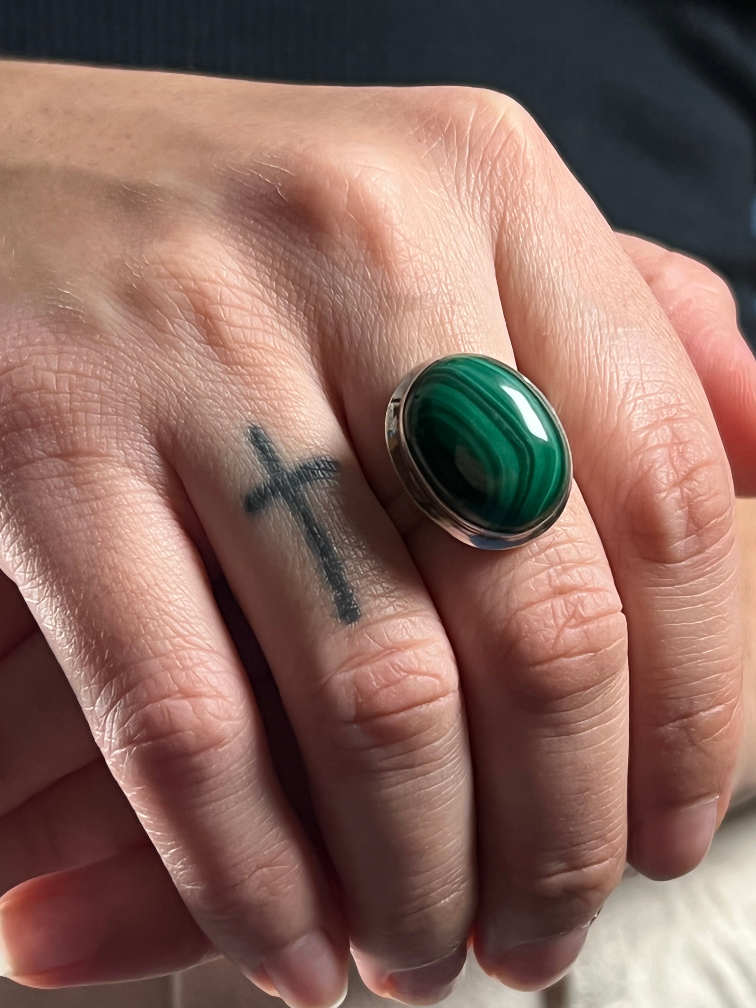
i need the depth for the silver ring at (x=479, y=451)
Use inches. 6.2 inches
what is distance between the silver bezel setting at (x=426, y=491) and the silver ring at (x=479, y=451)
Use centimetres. 0.8 centimetres
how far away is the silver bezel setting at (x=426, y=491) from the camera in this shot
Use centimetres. 15.8 centimetres
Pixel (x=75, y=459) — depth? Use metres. 0.162 metres
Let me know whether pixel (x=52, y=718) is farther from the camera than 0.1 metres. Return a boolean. True
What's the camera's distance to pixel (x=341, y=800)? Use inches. 6.4 inches
